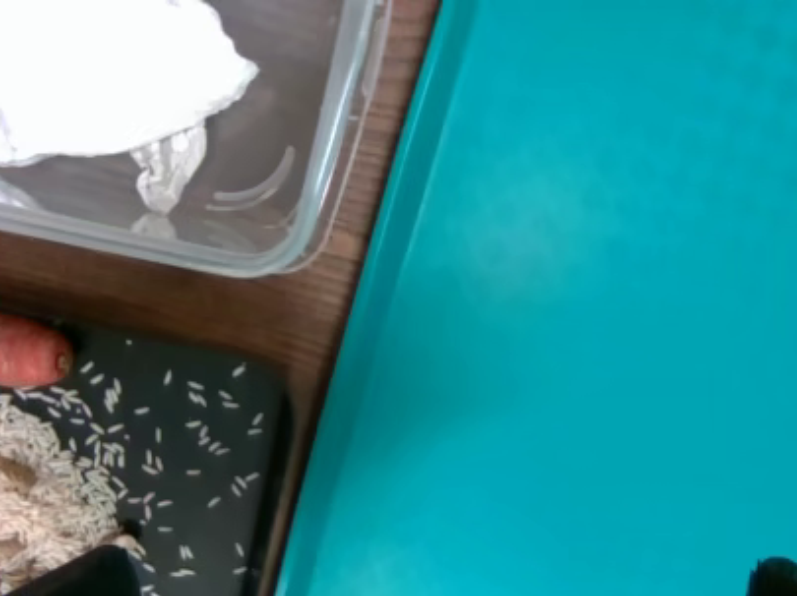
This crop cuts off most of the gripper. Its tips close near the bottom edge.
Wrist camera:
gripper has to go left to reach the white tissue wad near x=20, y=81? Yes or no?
yes

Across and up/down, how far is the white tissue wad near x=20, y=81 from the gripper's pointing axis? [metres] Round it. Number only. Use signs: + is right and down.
(-0.15, -0.06)

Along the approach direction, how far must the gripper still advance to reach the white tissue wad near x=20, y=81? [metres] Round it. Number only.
0.17

